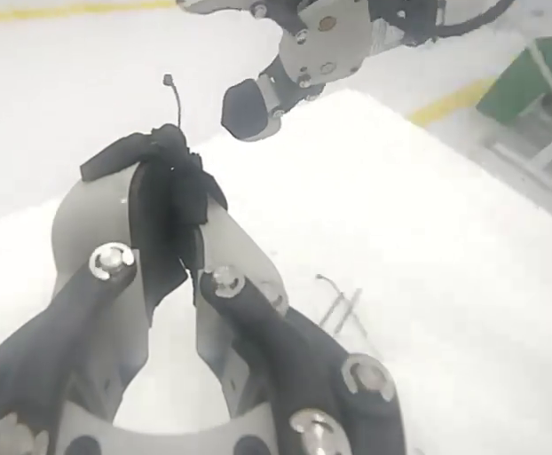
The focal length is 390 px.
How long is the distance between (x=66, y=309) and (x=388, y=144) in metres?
0.701

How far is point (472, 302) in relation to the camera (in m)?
0.552

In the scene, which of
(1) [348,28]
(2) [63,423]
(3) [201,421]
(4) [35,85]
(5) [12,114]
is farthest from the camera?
(4) [35,85]

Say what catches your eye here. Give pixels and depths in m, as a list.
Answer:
- table (459,302): 0.543 m

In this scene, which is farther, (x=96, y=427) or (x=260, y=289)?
(x=260, y=289)

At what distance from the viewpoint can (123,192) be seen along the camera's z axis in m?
0.107

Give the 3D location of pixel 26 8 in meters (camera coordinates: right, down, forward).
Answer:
(-1.246, -1.104, 1.623)

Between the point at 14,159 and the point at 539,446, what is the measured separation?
1.355m

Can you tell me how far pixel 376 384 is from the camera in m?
0.083

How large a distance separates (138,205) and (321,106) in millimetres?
662

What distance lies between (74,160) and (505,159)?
2.266 meters

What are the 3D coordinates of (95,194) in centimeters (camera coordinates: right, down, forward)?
(-5.4, -1.0, 10.8)

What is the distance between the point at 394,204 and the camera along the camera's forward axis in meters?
0.620

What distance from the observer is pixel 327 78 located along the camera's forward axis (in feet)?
0.955

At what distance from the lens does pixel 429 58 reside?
3.071 meters

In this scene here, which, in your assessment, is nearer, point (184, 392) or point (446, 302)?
point (184, 392)

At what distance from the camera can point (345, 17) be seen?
249mm

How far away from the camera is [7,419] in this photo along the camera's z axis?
0.058 metres
